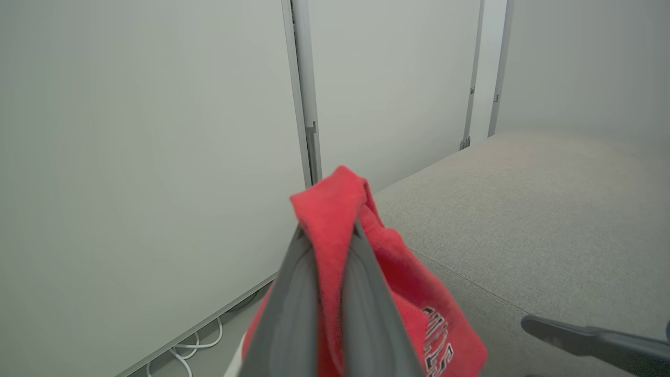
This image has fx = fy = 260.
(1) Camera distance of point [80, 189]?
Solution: 421 millimetres
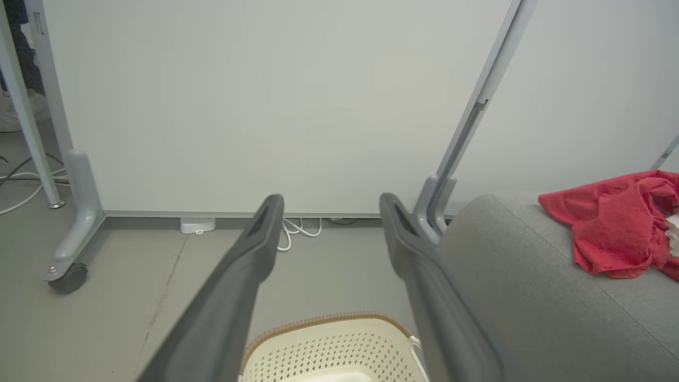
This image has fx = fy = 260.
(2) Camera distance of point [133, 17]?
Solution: 452 millimetres
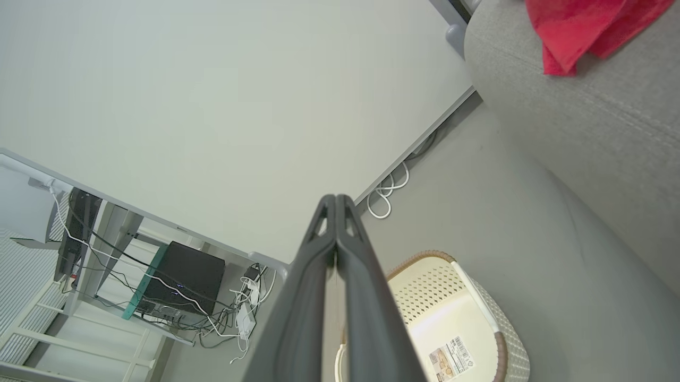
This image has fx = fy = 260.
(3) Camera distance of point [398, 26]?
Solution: 589 millimetres
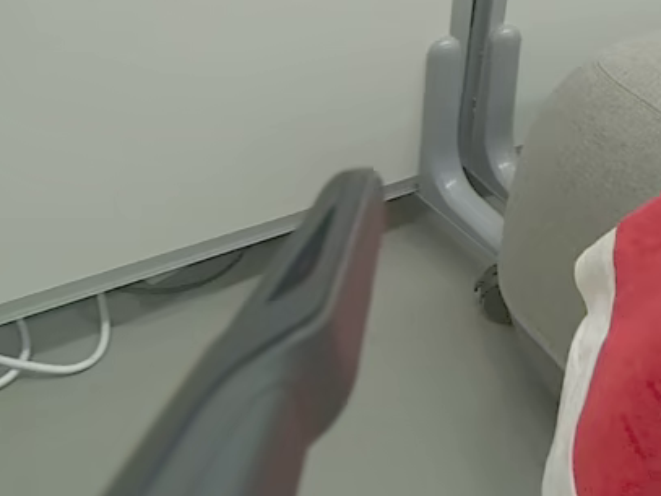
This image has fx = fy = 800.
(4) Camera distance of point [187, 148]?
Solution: 721 millimetres
